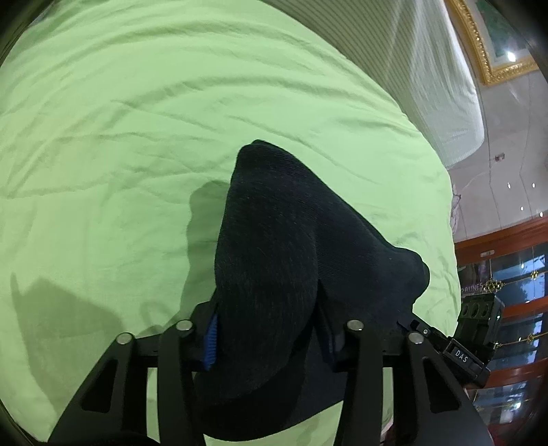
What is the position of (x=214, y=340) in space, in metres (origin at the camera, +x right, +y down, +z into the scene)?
(-0.023, 0.045, 0.076)

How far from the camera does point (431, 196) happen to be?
43.8 centimetres

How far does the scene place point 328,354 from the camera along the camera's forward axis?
68 millimetres

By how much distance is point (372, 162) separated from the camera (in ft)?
0.91

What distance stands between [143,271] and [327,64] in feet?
1.22

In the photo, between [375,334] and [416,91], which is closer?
[375,334]

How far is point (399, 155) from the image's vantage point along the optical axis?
33.6cm

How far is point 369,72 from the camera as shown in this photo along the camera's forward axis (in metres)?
0.33

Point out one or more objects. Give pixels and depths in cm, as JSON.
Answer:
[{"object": "black pants", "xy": [274, 247], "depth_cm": 9.1}, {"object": "green bedsheet", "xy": [137, 120], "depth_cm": 11.6}]

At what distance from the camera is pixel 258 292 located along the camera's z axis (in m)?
0.09

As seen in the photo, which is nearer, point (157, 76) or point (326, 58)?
point (157, 76)

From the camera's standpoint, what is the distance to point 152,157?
12.2 cm

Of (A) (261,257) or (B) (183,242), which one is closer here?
(A) (261,257)

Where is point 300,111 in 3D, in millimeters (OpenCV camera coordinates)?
(36, -146, 230)

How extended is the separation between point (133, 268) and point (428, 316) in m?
0.50

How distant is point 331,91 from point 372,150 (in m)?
0.11

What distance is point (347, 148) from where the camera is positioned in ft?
0.86

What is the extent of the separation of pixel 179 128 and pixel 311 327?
159 mm
